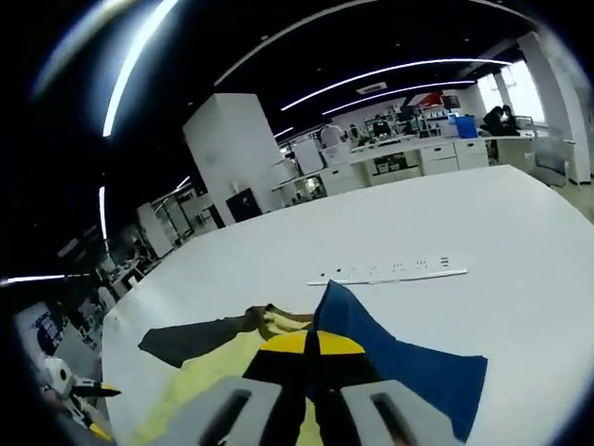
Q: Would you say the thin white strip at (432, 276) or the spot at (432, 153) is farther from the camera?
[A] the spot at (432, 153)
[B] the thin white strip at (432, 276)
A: [A] the spot at (432, 153)
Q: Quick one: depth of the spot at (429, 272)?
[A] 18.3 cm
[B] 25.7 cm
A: [B] 25.7 cm
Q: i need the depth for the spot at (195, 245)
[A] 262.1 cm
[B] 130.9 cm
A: [B] 130.9 cm
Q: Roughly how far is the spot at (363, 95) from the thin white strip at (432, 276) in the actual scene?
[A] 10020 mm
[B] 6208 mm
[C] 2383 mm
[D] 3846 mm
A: [B] 6208 mm
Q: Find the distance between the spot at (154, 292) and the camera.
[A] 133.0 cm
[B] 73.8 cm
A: [B] 73.8 cm
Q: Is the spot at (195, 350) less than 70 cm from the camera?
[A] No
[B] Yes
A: [B] Yes
